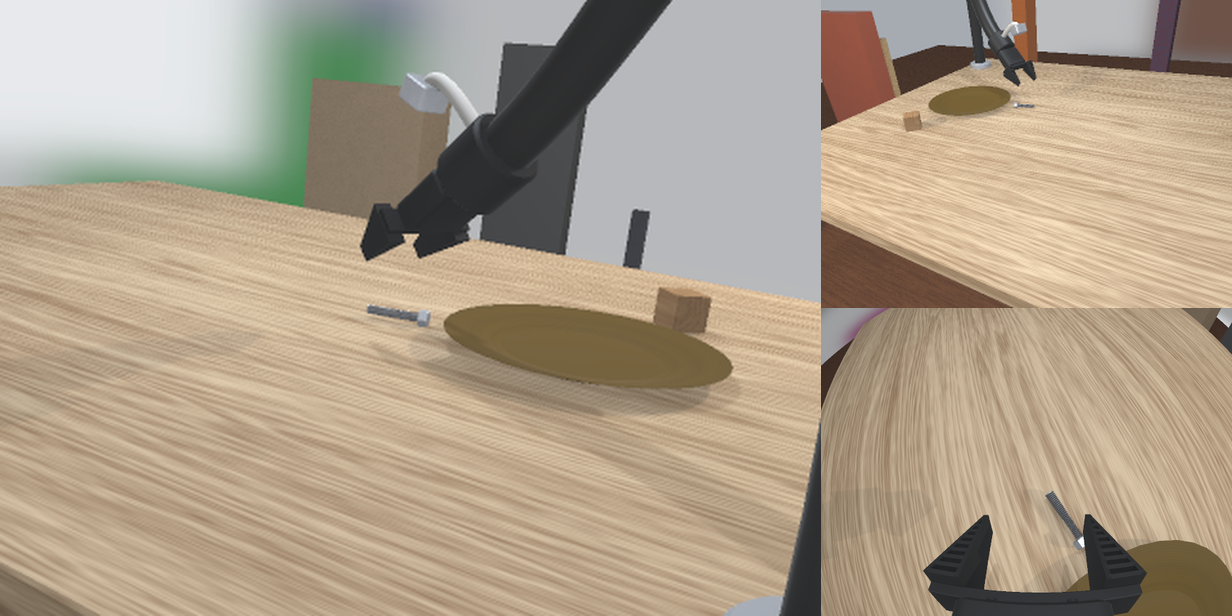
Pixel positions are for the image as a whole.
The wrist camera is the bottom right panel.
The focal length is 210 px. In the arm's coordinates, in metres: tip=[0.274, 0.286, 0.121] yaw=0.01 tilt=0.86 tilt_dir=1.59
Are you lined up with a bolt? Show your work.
Bolt: at (1066, 519)
Going straight down, the gripper lands at: (1041, 530)
Offset right in the picture ≈ 0.025 m
Offset up in the picture ≈ 0.009 m
Picture right, in the arm's axes = (cos(yaw), sin(yaw)) = (cos(0.01), sin(0.01)) = (1.000, 0.010)
Picture up, in the arm's axes = (-sin(yaw), cos(yaw)) = (-0.010, 1.000)
Move = offset right * picture right + offset up * picture up = 0.025 * (1.000, 0.010) + 0.009 * (-0.010, 1.000) = (0.025, 0.009) m
New position = tip + move = (0.274, 0.286) + (0.025, 0.009) = (0.299, 0.295) m
Length of the move = sqrt(0.025^2 + 0.009^2) = 0.027 m
Lined up (within 0.02 m)? 0.027 >= 0.02, so no
